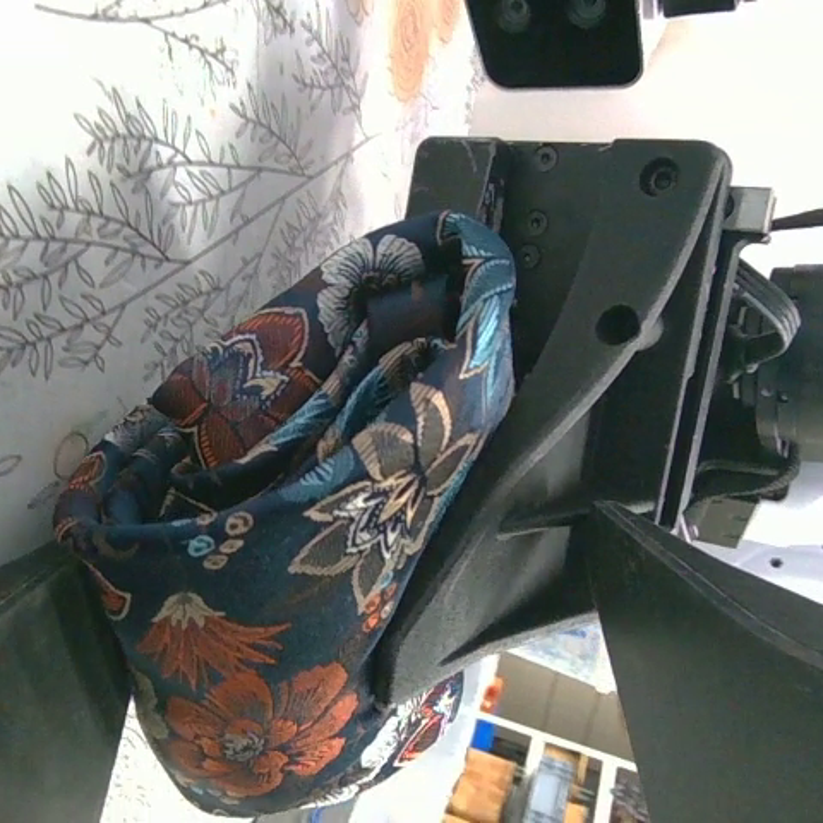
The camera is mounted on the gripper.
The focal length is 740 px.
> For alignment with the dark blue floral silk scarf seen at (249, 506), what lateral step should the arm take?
Maybe 15 mm to the left.
